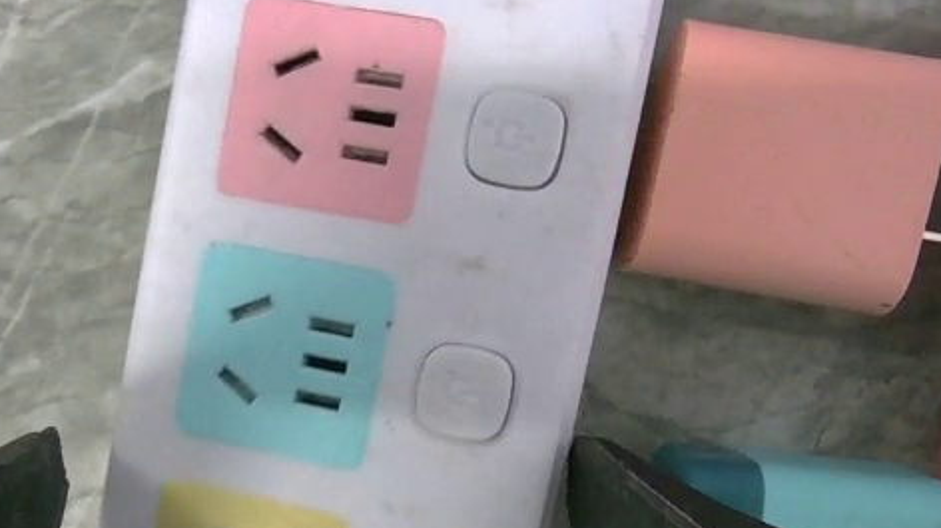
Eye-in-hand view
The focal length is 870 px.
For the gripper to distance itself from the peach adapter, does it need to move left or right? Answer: Left.
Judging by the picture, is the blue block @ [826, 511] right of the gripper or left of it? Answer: Right.
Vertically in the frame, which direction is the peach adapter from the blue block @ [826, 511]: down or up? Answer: Up.
